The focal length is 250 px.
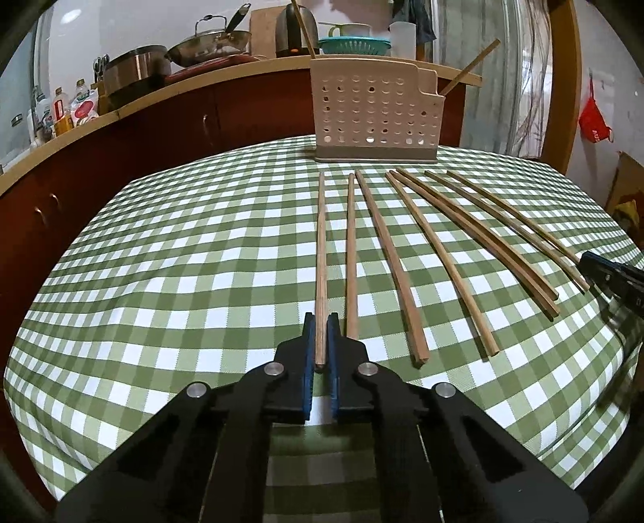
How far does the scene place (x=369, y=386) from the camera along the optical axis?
0.069 meters

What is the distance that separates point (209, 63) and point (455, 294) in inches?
33.98

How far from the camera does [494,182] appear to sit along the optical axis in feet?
0.928

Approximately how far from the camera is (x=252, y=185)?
278mm

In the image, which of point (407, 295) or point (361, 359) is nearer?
point (361, 359)

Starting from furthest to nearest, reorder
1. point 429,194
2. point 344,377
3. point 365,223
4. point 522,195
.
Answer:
point 522,195
point 429,194
point 365,223
point 344,377

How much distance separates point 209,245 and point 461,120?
0.786 metres

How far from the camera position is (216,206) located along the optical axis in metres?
0.243

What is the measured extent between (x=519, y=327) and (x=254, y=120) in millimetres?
709

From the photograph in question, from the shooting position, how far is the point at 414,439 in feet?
0.148

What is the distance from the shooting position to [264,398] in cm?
6.2

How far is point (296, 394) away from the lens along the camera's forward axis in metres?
0.066

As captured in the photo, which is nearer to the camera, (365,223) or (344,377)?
(344,377)

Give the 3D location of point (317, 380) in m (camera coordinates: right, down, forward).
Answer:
(-0.002, 0.058, 0.109)

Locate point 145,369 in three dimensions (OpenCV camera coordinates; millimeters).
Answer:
(-102, 64, 107)

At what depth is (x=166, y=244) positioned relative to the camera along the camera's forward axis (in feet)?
0.654

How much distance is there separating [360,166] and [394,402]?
0.985 feet

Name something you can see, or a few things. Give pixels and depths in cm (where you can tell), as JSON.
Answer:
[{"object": "beige perforated utensil holder", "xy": [374, 116], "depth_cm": 27.8}, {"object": "wooden counter", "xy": [122, 112]}, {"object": "teal colander", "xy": [354, 46]}]
